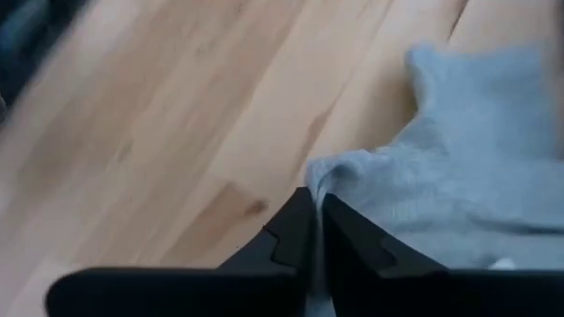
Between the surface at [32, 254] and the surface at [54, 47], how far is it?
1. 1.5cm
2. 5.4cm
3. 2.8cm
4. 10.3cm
4
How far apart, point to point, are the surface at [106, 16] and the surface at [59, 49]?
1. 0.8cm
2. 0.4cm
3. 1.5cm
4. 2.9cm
4
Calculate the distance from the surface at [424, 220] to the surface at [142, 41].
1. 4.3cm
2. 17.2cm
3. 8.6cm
2
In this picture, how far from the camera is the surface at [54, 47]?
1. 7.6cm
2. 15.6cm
2
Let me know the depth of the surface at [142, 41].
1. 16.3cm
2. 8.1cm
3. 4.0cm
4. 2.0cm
1
